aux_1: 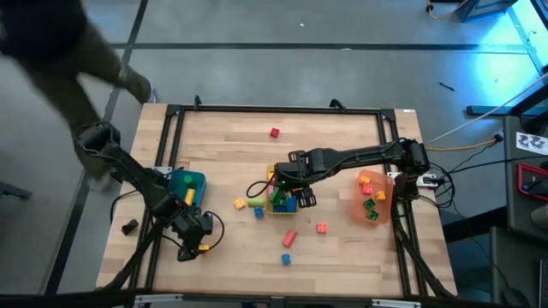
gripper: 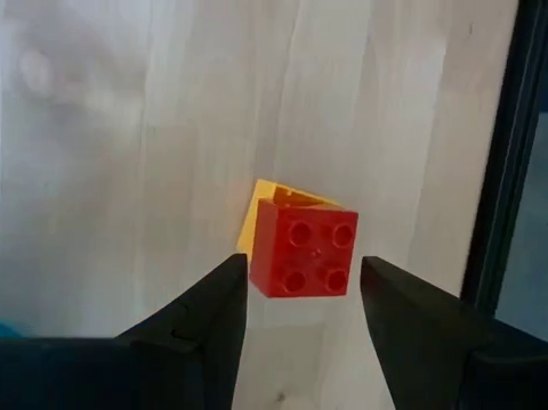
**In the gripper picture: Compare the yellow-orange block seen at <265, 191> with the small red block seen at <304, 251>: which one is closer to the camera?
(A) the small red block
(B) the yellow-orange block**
A

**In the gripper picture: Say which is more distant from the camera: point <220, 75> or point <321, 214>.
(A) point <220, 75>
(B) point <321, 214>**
A

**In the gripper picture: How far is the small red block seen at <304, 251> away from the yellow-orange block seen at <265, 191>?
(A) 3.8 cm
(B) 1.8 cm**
A

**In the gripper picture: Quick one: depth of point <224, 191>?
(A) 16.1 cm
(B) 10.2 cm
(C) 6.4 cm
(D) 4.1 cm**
A

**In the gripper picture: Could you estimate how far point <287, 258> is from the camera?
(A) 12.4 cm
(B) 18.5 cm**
A

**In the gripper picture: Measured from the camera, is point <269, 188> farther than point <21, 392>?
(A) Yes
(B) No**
A

